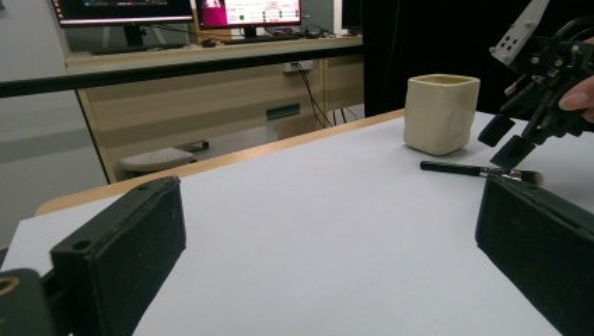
**Of the two sideways gaps around the cup, is the gap to the left border the larger one?**
yes

**If the hand sits mid-frame, which side of it, left or right, has more room to spare because of the cup?**
left

